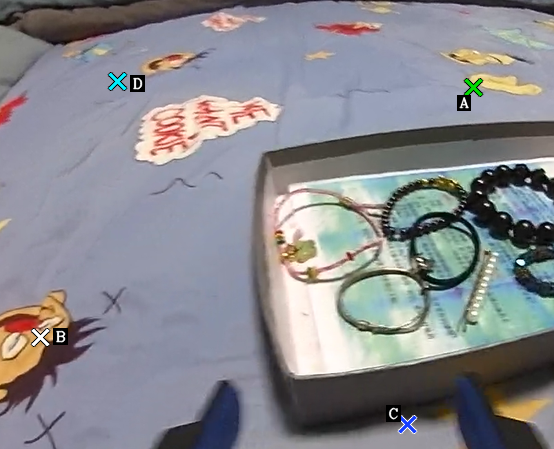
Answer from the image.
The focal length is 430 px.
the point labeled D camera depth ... 62 cm
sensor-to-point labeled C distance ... 15 cm
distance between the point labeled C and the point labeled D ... 64 cm
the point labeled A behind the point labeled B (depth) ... 24 cm
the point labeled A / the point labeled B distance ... 49 cm
